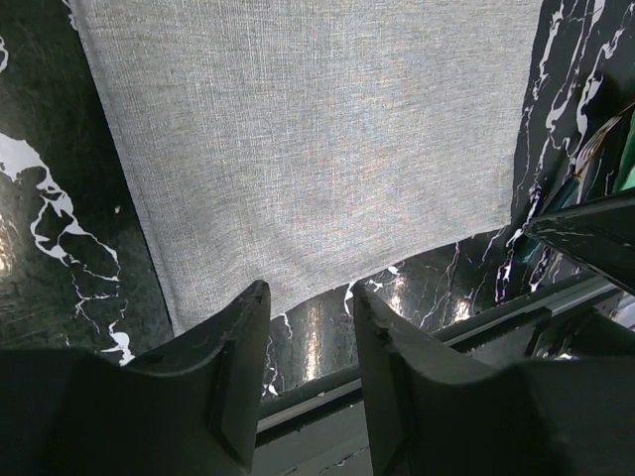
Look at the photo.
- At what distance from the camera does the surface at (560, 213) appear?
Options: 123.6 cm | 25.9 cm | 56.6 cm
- 25.9 cm
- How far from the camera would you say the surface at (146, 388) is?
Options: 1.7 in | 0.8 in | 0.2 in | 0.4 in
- 1.7 in
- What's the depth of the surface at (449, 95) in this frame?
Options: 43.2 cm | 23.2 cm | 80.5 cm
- 23.2 cm
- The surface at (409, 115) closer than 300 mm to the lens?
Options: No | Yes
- Yes
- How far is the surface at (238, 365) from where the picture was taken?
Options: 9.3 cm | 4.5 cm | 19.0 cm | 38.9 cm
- 9.3 cm
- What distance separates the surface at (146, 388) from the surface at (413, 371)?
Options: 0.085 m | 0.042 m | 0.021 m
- 0.042 m
